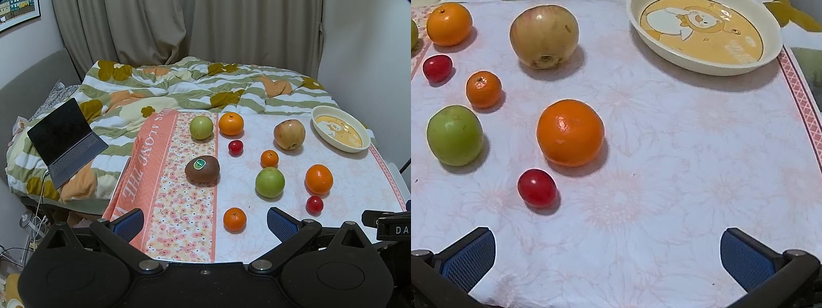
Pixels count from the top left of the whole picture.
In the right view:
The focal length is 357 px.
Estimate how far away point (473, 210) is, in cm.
28.6
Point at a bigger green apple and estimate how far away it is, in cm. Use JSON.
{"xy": [455, 135], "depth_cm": 28.5}
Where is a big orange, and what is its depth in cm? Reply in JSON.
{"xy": [570, 133], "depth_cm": 28.8}
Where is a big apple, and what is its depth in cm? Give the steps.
Position in the image: (544, 35)
Endpoints: (509, 37), (578, 37)
Apparent size = 578 - 509 = 69 px
Actual size ≈ 7.1 cm
Distance = focal length · actual size / apparent size = 357 · 7.1 / 69 = 36.7 cm
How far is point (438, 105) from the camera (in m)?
0.353
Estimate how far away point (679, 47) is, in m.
0.405
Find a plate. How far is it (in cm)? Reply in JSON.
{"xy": [771, 19], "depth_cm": 41.5}
